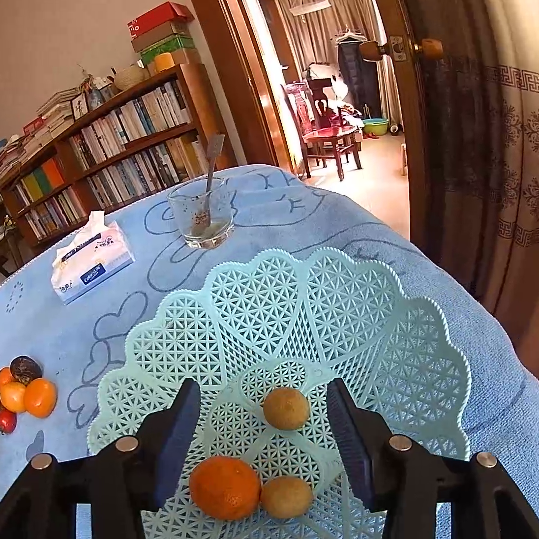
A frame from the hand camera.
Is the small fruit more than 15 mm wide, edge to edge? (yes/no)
yes
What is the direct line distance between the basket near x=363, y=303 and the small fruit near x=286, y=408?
82 mm
